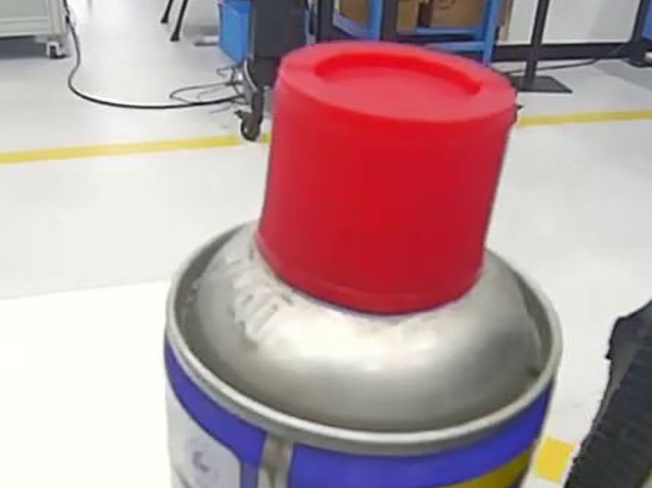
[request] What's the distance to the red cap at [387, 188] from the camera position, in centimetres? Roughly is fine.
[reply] 9
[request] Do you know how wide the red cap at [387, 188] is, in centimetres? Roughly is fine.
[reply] 3
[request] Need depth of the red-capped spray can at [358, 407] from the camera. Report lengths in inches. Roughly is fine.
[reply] 4
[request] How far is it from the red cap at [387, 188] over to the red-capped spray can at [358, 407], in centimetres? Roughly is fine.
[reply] 3
